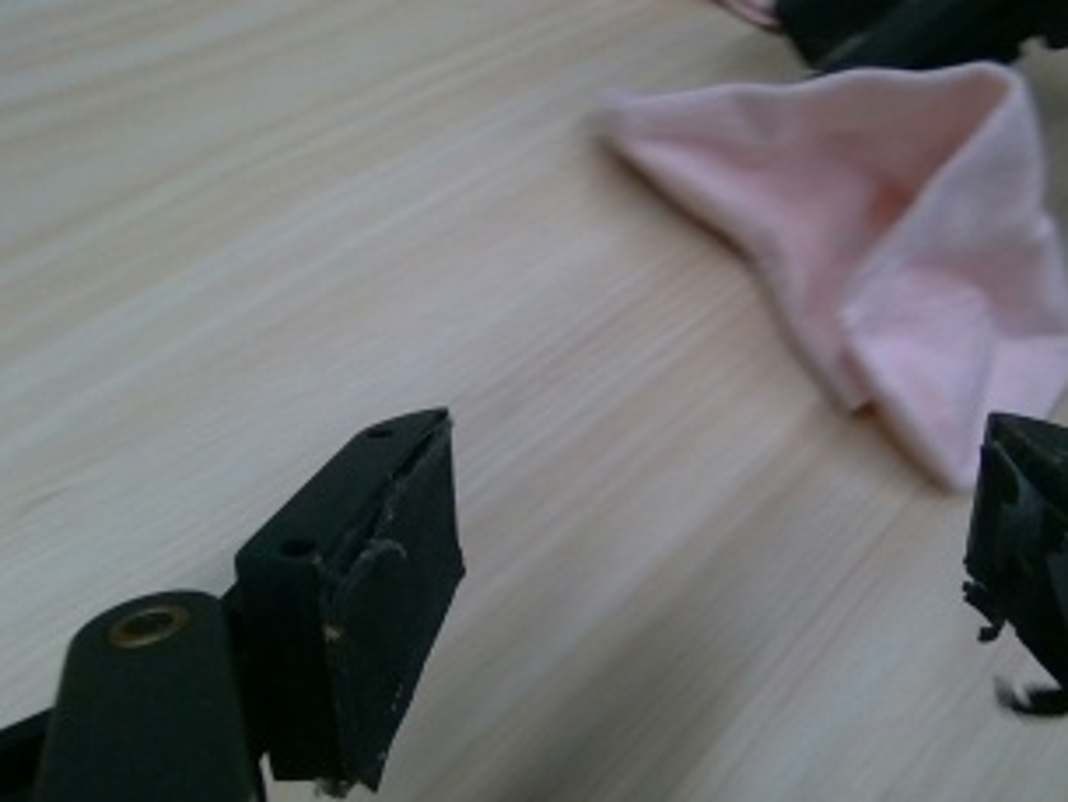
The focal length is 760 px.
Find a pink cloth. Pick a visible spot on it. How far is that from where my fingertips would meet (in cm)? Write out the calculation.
Where the fingertips would meet: at (712, 471), depth ≈ 11.4 cm
Pink cloth: at (863, 173), depth ≈ 18.2 cm
Ahead = object depth − fingertip depth = 18.2 − 11.4 = 6.8 cm
Right of the fingertips ≈ 4.2 cm
Down from the fingertips ≈ -6.7 cm
Distance = √(ahead² + right² + down²) = √(6.8² + 4.2² + (-6.7)²) = 10.4 cm
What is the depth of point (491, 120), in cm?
17.8
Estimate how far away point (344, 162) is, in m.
0.16
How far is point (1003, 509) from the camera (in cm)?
9.1
